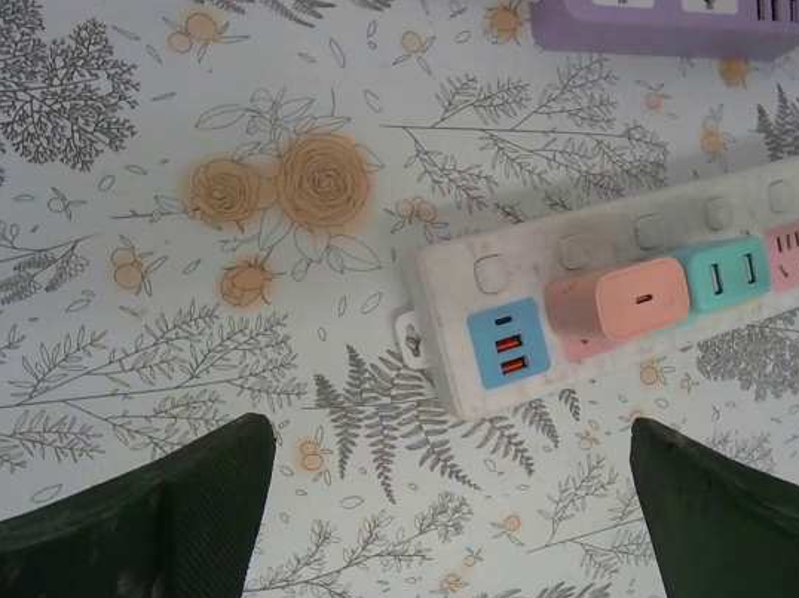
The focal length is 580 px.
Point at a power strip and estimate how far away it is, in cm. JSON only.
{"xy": [477, 307], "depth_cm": 25.2}
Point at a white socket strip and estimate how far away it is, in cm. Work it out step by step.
Position in the image: (620, 233)
Edges: (654, 192), (690, 344)
Span in the image = sqrt((690 - 654)^2 + (344 - 192)^2) = 156 px
True span ≈ 7.6 cm
Distance = focal length * true span / span in the image = 580 * 7.6 / 156 = 28.3 cm
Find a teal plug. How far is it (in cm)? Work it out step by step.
Position in the image: (728, 272)
Edges: (712, 242), (730, 305)
Span in the image = sqrt((730 - 712)^2 + (305 - 242)^2) = 66 px
True span ≈ 2.7 cm
Distance = focal length * true span / span in the image = 580 * 2.7 / 66 = 23.7 cm
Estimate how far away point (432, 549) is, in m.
0.284
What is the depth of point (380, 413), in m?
0.272
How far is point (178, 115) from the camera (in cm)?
23.8
